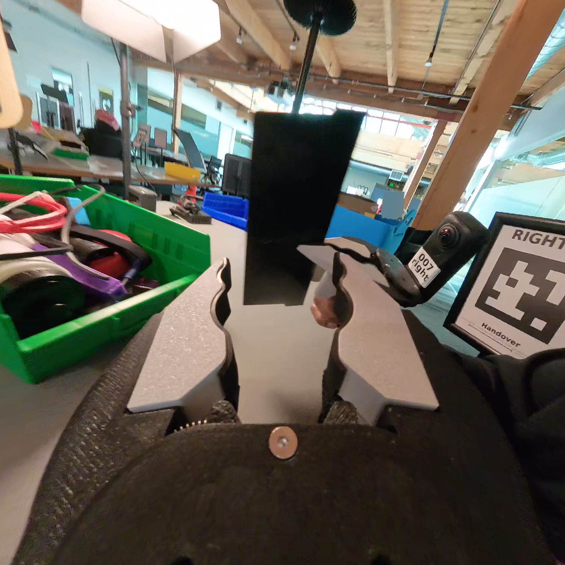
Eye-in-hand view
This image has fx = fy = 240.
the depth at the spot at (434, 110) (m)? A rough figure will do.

4.6

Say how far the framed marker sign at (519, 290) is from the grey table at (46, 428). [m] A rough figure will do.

0.7

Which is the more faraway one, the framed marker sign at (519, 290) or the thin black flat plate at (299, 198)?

framed marker sign

